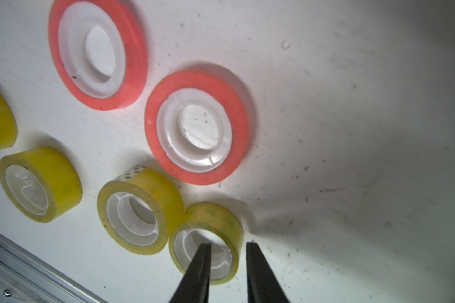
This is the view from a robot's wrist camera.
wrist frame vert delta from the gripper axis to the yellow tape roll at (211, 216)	up: 1.6cm
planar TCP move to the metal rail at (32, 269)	left: 21.1cm, down: 10.2cm
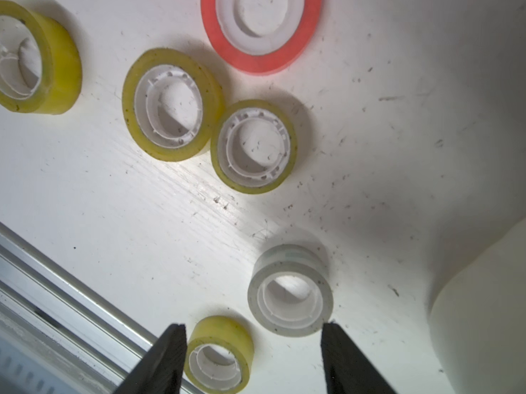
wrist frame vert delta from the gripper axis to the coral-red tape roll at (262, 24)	up: 10.7cm
